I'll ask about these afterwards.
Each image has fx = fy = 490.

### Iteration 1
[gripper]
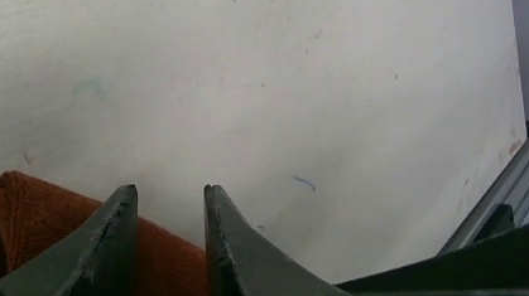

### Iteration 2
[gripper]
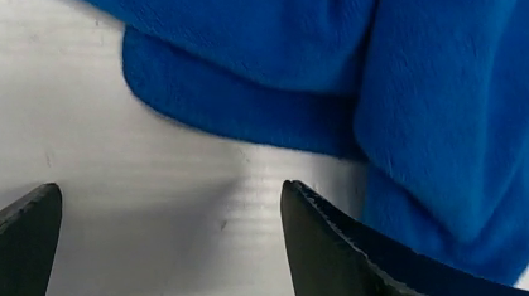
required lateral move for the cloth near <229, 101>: right
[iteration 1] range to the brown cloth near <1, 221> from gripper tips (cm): 4.8
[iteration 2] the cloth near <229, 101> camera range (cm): 16.1
